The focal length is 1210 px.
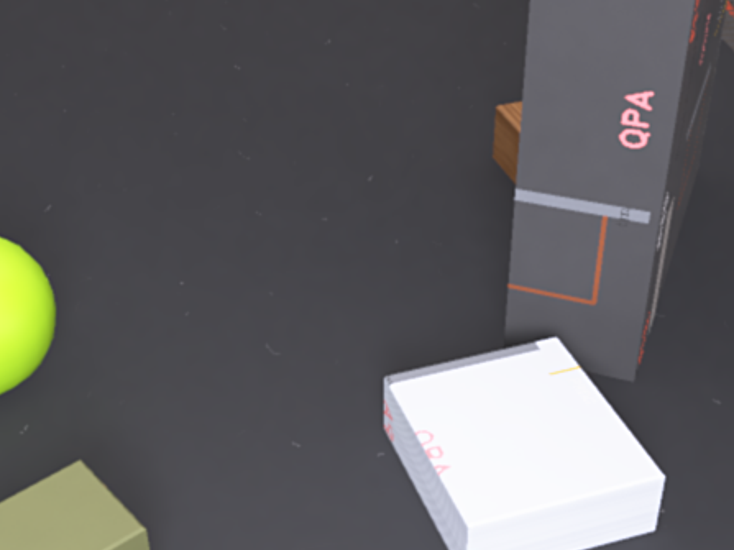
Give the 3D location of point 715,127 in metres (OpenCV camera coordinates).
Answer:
(0.191, -0.081, 0.686)

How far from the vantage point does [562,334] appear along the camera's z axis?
0.511 m

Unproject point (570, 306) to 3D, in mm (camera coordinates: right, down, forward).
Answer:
(82, 13, 502)

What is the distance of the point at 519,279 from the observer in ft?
1.650

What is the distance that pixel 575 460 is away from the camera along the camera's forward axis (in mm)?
436

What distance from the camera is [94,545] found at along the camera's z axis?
0.389 meters

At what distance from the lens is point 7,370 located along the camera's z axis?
18.86 inches

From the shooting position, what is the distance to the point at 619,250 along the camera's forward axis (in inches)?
18.85

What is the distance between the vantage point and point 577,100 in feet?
1.474

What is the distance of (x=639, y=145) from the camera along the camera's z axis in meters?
0.451

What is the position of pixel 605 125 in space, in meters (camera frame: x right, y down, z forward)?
(0.086, -0.054, 0.451)

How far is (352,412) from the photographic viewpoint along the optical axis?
0.498 metres
